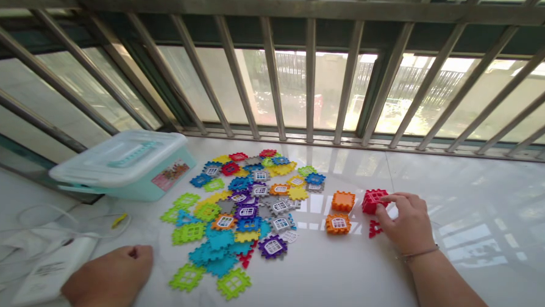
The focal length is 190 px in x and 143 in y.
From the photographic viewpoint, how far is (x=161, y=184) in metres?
0.552

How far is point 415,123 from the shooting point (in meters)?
4.140

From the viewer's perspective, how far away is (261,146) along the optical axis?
2.480ft

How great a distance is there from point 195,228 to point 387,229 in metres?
0.420

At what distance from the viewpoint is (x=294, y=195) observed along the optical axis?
483 millimetres

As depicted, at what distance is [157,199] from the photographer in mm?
553

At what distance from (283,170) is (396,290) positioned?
461 millimetres

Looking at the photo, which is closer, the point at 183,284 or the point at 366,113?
the point at 183,284

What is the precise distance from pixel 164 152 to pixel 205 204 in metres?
0.194

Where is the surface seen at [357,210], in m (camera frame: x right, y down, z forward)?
(0.214, 0.188, 0.424)

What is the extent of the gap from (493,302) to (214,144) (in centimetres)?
192.2

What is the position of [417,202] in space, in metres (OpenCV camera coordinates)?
(0.285, 0.124, 0.305)

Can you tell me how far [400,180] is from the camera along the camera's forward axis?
0.708m

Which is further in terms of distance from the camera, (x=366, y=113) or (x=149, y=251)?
(x=366, y=113)

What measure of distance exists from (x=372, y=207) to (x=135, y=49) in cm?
84.7

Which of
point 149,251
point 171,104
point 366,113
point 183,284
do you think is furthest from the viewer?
point 171,104

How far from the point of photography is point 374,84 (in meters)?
0.553

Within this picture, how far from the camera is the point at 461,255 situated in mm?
908

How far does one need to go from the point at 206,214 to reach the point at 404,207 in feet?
1.460

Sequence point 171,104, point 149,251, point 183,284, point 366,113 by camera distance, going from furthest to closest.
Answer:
1. point 171,104
2. point 366,113
3. point 149,251
4. point 183,284

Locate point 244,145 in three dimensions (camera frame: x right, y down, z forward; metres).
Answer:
(-0.098, -0.035, 0.776)

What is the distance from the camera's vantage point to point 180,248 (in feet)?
1.340
